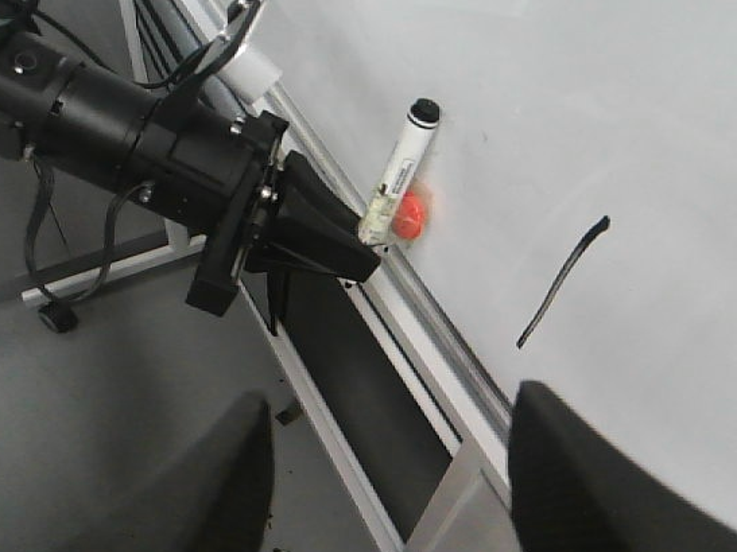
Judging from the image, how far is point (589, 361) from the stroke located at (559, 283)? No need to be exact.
Just about 36 mm.

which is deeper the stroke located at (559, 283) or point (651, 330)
The stroke located at (559, 283) is the more distant one.

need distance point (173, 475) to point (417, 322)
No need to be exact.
Around 361 mm, point to point.

